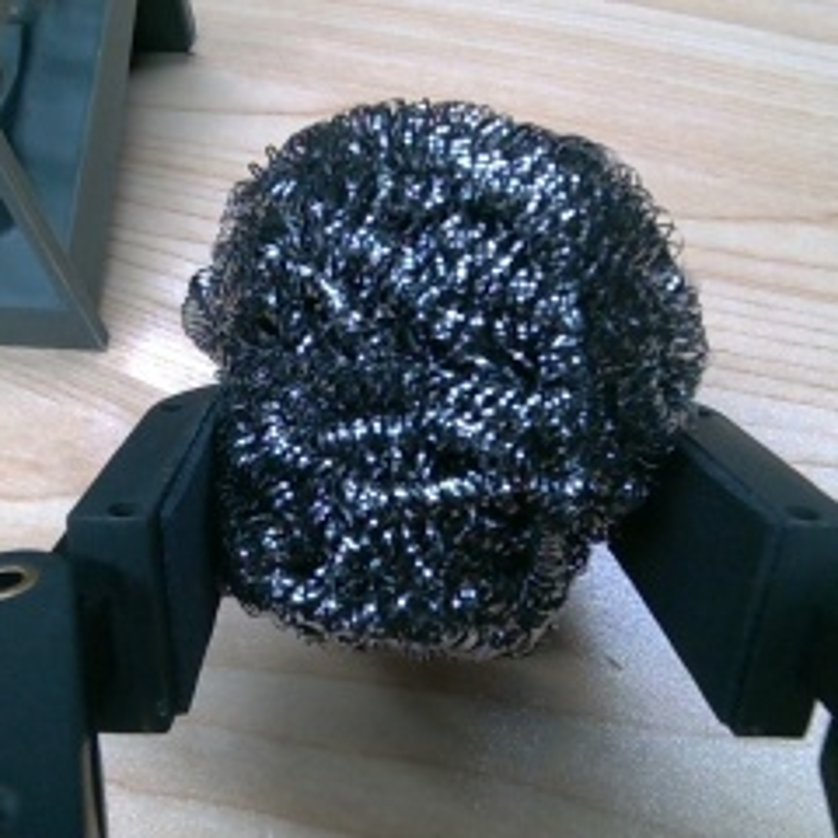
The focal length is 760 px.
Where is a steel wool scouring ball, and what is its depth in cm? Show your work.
Location: (441, 315)
Endpoints: (445, 106), (445, 651)
Size in the image = 651 - 106 = 545 px
Real size ≈ 5.5 cm
Distance = focal length × real size / size in the image = 760 × 5.5 / 545 = 7.7 cm
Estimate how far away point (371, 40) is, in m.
0.189
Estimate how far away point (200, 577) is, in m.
0.082
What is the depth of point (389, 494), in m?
0.073
